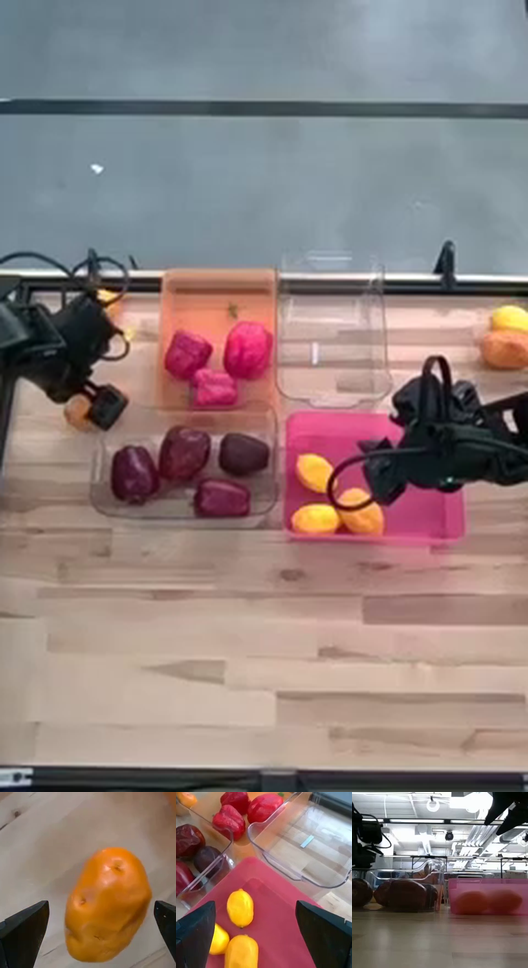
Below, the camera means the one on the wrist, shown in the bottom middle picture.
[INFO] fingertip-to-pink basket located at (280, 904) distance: 21 cm
